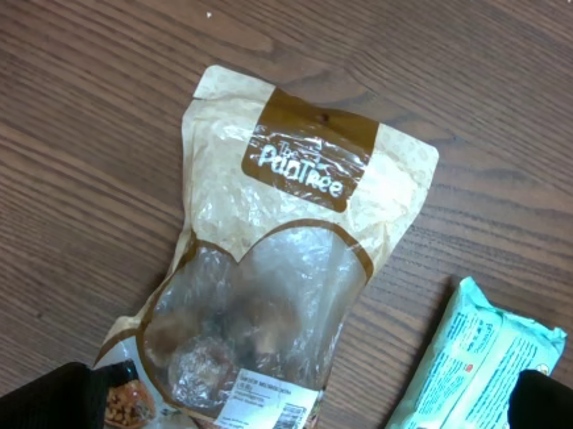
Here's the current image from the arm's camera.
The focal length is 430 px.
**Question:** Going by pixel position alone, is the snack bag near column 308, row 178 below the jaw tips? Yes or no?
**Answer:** no

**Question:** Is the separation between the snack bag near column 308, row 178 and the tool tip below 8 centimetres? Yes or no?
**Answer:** no

